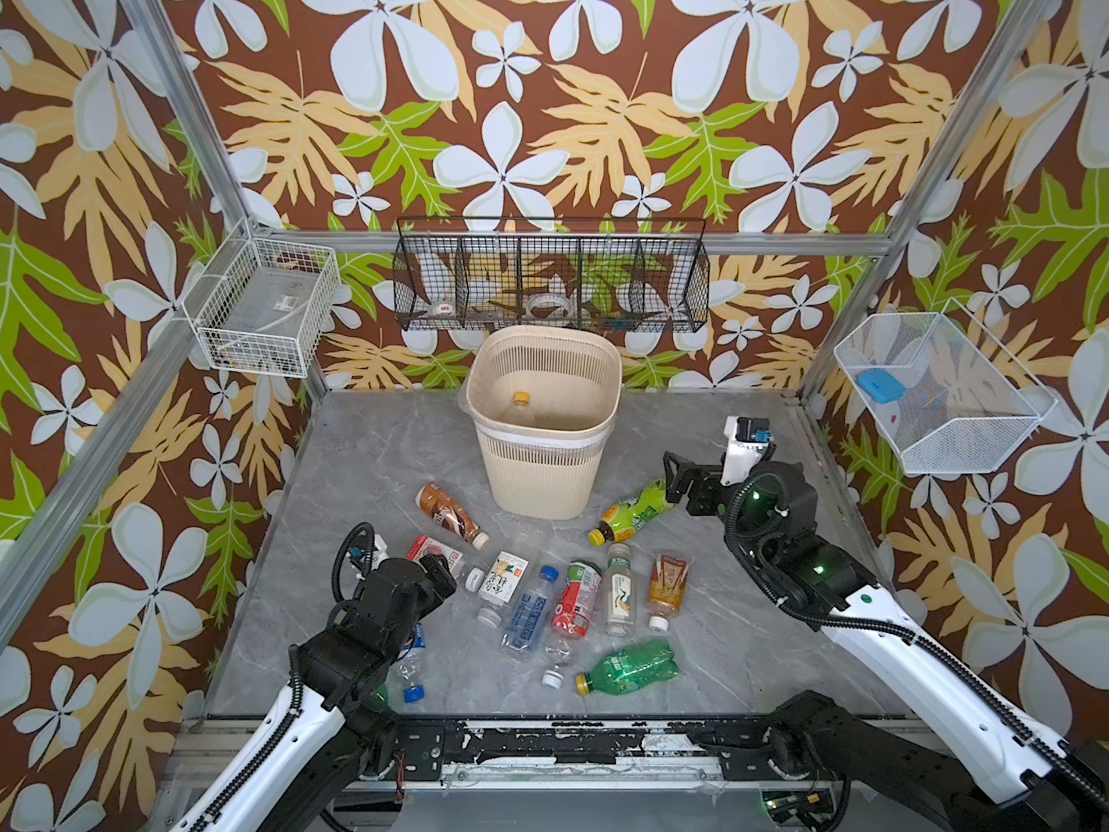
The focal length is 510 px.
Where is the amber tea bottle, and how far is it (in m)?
(668, 575), 0.876 m
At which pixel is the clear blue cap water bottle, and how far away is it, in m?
(524, 627), 0.821 m
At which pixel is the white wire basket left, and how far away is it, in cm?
(263, 306), 86.3 cm
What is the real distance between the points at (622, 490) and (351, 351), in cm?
68.9
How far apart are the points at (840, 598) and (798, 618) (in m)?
0.046
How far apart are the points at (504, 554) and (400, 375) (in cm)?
55.6
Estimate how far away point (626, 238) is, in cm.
91.9
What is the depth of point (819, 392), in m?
1.225
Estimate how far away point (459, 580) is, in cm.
90.0
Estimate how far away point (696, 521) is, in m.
1.008
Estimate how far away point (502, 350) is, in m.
0.940
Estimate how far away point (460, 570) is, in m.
0.898
